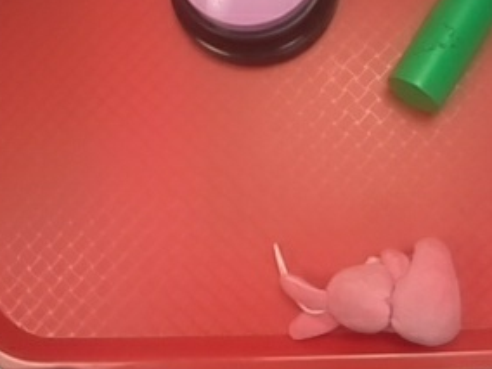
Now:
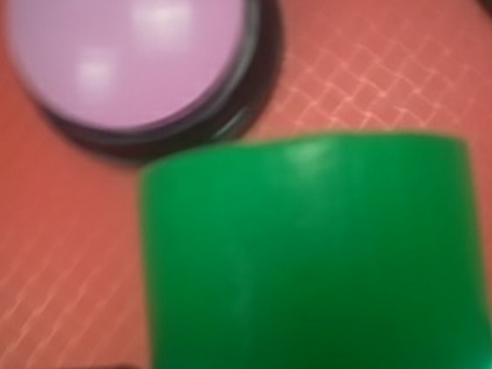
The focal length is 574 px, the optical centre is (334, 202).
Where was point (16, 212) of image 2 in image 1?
[150, 86]
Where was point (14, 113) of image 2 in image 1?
[156, 23]
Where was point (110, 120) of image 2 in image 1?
[225, 19]
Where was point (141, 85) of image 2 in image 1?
[253, 4]
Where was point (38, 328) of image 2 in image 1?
[156, 163]
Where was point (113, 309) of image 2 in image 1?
[208, 155]
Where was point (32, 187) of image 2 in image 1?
[162, 72]
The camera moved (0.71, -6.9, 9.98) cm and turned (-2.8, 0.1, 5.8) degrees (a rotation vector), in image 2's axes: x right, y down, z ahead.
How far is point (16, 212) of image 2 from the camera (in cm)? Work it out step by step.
Same point in image 1: (150, 86)
Lens distortion: too large to triangulate
Depth ≈ 19.6 cm
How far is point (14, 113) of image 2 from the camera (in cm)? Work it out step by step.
Same point in image 1: (156, 23)
Lens distortion: too large to triangulate
Depth ≈ 19.7 cm
